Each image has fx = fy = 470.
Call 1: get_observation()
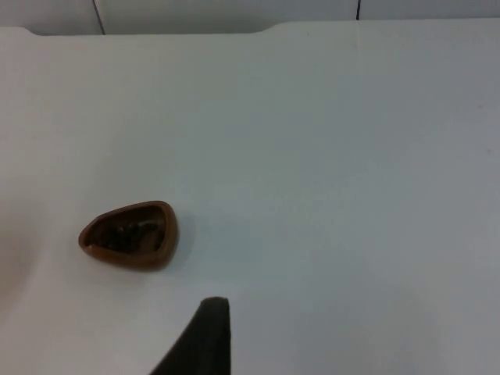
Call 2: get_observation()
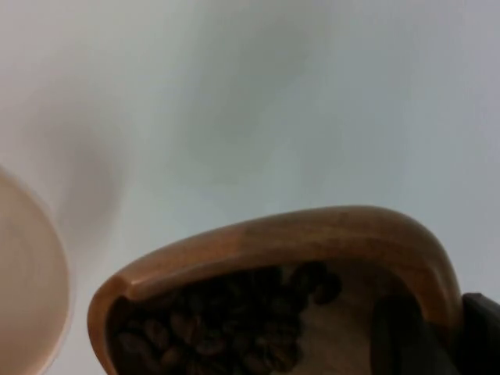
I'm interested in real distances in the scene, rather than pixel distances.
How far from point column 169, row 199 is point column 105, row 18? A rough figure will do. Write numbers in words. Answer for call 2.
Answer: Sixteen centimetres
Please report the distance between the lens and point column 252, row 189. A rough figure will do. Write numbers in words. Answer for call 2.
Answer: Thirty-nine centimetres
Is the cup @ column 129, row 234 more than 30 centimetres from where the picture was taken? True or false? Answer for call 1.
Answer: True
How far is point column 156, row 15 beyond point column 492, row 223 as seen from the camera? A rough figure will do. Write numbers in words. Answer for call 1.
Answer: Twenty-seven centimetres
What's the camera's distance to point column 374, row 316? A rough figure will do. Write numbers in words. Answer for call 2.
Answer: Twelve centimetres
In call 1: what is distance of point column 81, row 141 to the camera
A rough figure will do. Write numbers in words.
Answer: Fifty-eight centimetres
